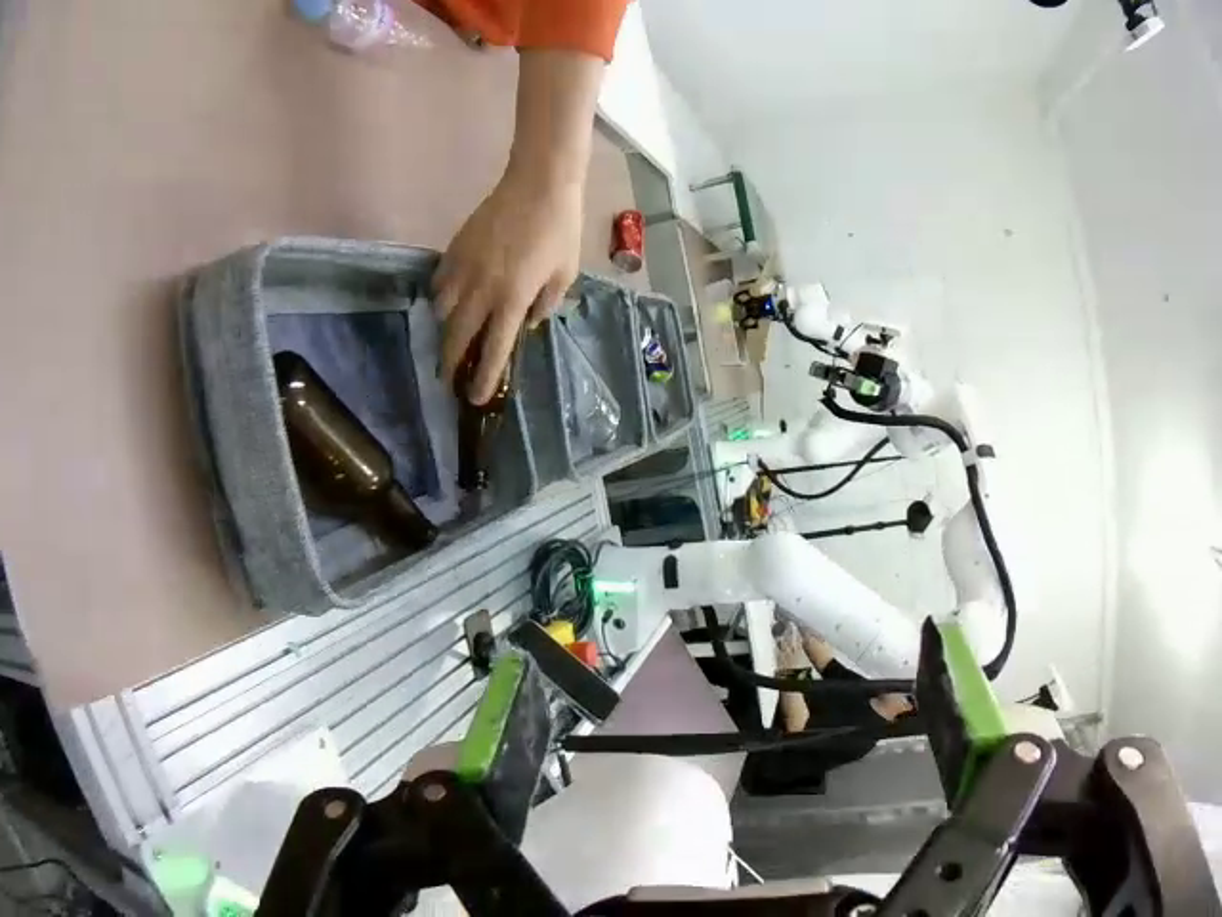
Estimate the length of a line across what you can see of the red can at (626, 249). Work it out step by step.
True size: about 11.1 cm
Opposite edges: (626, 211), (626, 272)
Size in the image = 272 - 211 = 61 px
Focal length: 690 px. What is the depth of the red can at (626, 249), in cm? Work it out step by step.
Distance = focal length * true size / size in the image = 690 * 11.1 / 61 = 125.6 cm
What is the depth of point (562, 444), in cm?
65.6
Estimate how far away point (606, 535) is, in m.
1.303
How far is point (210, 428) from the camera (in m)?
0.361
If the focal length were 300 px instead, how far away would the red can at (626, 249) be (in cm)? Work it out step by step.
Distance = focal length * true size / size in the image = 300 * 11.1 / 61 = 54.6 cm
